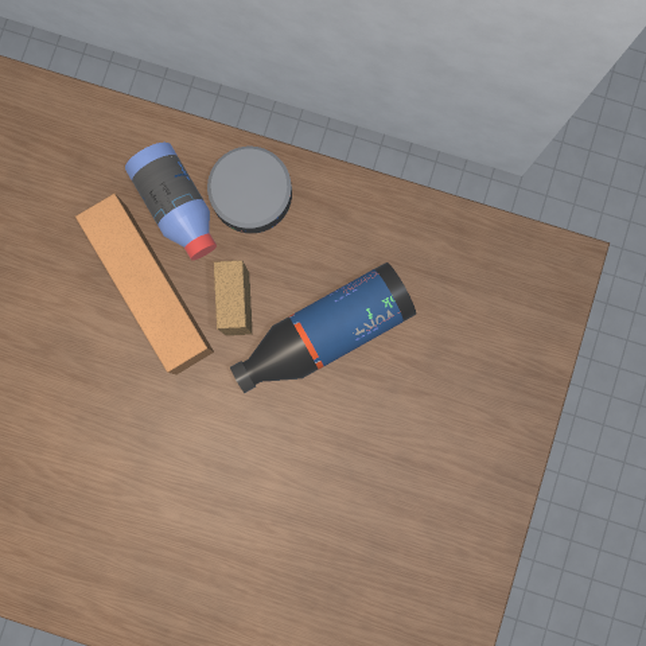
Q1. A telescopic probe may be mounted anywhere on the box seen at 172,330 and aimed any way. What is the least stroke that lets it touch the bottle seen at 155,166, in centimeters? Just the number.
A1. 2

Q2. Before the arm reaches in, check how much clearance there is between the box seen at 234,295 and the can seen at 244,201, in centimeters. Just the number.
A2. 4

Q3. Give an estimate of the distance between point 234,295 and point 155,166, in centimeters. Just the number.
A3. 16

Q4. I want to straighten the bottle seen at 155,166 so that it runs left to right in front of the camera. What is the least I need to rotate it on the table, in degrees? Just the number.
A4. 59

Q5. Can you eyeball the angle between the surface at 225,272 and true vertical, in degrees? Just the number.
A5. 90

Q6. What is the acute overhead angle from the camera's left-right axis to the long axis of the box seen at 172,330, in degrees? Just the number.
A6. 59

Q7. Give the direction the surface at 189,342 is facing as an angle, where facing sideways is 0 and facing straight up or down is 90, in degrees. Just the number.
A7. 90

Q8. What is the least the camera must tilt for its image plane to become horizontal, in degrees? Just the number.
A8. 6

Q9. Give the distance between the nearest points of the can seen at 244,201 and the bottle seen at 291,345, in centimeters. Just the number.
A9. 9

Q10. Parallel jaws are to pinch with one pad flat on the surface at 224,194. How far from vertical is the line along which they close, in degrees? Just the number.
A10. 0

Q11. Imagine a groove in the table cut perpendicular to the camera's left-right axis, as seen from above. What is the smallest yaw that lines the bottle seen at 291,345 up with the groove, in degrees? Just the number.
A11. 63

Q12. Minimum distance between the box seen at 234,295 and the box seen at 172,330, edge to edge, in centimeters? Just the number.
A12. 2

